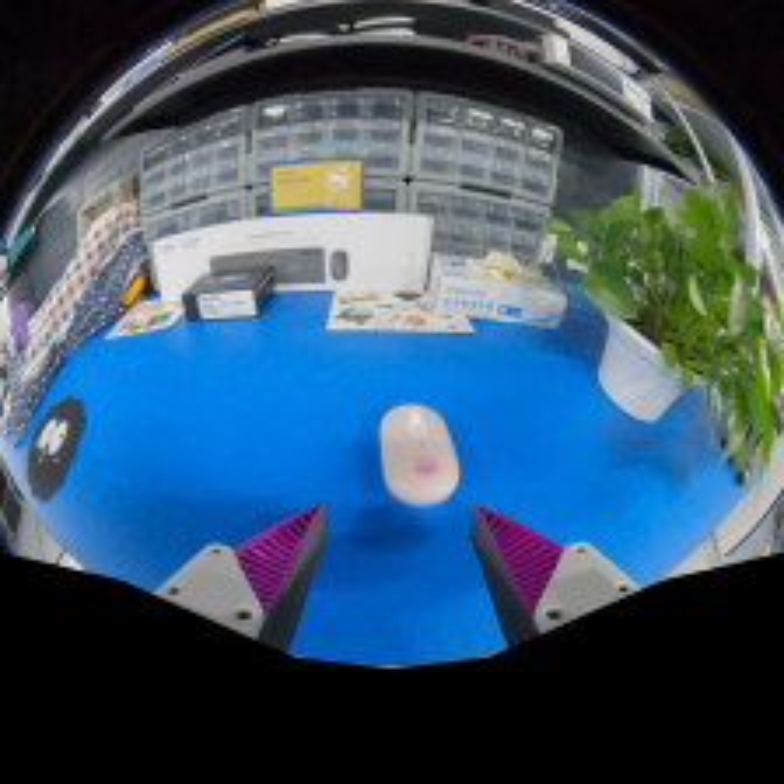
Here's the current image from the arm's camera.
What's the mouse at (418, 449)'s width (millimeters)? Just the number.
54
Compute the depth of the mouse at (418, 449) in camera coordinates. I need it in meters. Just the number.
0.232
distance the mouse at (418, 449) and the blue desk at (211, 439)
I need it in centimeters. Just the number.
19.8
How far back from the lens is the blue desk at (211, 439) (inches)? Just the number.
10.2
